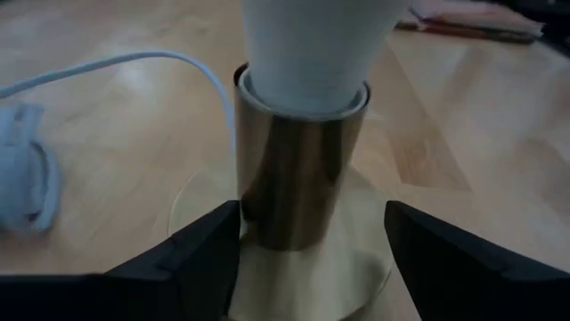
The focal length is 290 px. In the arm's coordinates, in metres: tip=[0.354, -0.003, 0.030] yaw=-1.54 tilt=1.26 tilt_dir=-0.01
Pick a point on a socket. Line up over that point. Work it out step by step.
Socket: pixel (298, 188)
Going straight down, the gripper lands at: (314, 212)
Offset right in the picture ≈ -0.007 m
Offset up in the picture ≈ -0.004 m
Picture right, in the arm's axes = (cos(yaw), sin(yaw)) = (cos(-1.54), sin(-1.54)) = (0.031, -1.000)
Picture up, in the arm's axes = (-sin(yaw), cos(yaw)) = (1.000, 0.031)
Move = offset right * picture right + offset up * picture up = -0.007 * (0.031, -1.000) + (-0.004) * (1.000, 0.031) = (-0.004, 0.007) m
New position = tip + move = (0.354, -0.003) + (-0.004, 0.007) = (0.350, 0.004) m
Distance to move = sqrt((-0.004)^2 + 0.007^2) = 0.008 m
Lined up before moving (within 0.02 m)? 0.008 < 0.02, so yes
